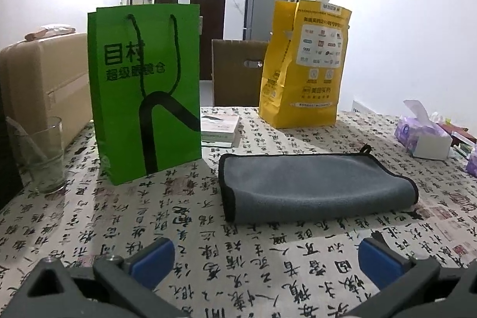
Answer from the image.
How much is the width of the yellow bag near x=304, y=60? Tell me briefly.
About 191 millimeters.
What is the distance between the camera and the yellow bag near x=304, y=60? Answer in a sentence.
That's 599 millimeters.
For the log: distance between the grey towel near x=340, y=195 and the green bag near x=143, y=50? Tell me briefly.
About 351 millimeters apart.
